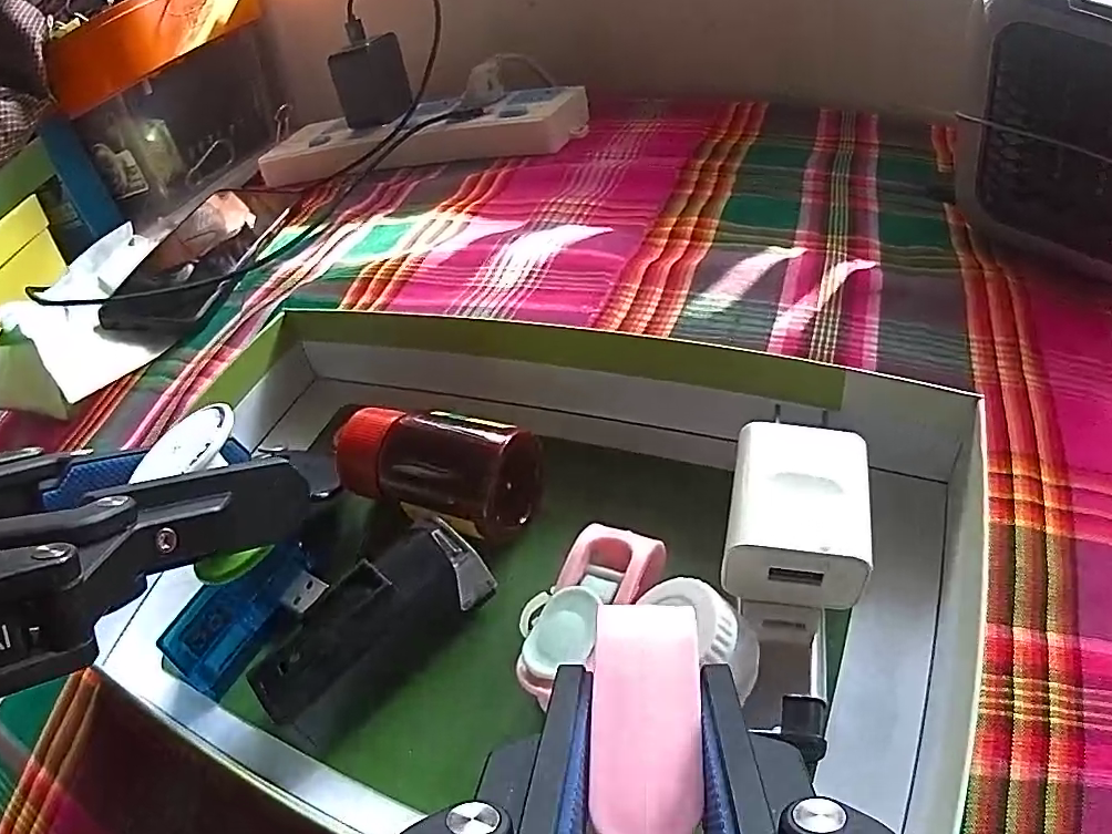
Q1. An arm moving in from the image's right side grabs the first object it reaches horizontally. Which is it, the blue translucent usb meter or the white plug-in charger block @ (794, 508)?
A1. the white plug-in charger block

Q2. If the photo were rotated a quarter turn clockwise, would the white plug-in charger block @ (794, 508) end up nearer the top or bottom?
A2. bottom

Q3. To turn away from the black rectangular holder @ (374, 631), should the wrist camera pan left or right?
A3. right

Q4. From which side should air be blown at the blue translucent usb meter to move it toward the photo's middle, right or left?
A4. left

